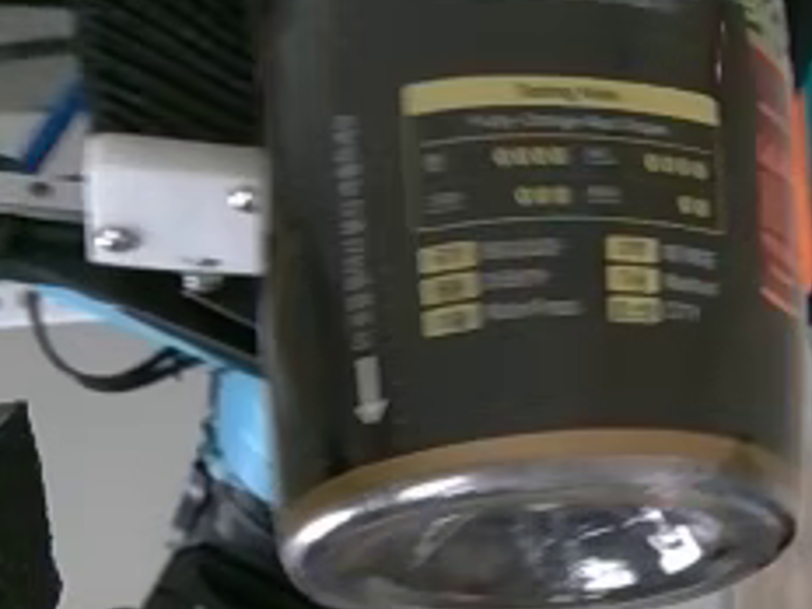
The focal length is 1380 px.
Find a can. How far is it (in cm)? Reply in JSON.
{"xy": [537, 292], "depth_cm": 14.4}
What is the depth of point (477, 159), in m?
0.148
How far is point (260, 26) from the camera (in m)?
0.176
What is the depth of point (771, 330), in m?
0.156
